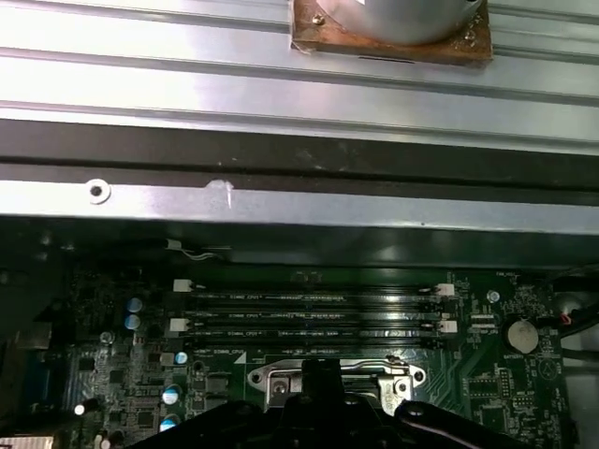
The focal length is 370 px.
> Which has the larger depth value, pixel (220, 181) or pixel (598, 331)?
Pixel (598, 331).
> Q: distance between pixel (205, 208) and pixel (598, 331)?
30.2 cm.
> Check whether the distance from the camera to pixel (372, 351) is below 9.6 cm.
No.
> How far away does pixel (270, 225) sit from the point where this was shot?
7.6 cm.
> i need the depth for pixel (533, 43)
30.5 cm.
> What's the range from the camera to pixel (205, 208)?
7.3 cm.
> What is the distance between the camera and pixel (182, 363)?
19.8 cm.
